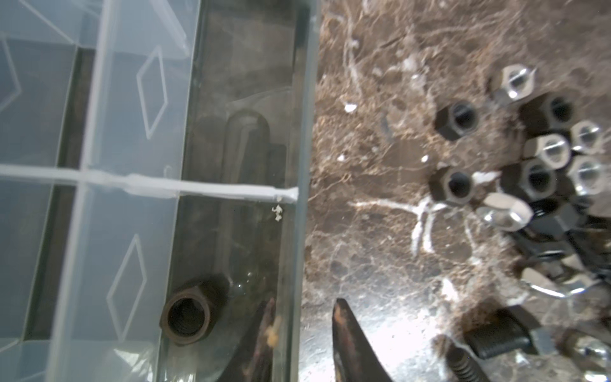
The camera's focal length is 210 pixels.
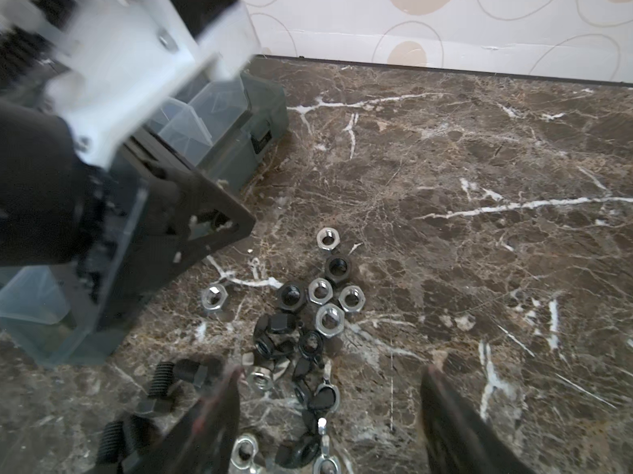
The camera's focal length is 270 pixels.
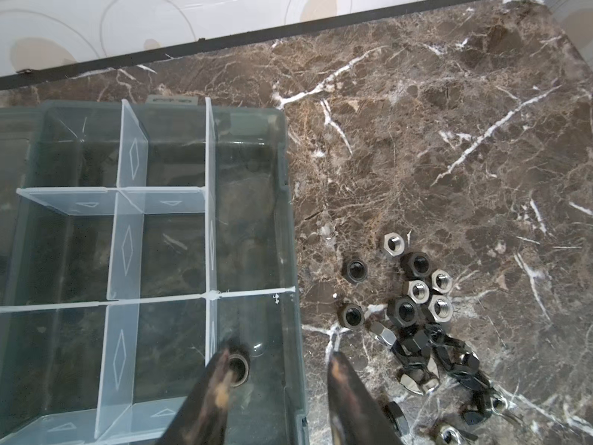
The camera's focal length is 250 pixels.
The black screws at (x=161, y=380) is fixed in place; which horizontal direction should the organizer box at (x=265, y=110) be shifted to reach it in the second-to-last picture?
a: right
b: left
b
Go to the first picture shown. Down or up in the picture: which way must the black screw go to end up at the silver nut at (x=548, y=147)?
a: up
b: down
a
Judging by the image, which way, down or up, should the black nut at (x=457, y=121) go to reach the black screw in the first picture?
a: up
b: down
b
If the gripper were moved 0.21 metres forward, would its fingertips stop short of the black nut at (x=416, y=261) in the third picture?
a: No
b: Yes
a
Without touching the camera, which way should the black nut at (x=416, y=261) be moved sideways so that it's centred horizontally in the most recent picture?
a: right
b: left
b
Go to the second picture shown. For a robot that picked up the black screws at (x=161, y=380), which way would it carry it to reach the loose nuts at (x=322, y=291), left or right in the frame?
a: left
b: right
b
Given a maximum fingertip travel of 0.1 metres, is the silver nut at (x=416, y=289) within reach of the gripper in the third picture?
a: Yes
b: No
b
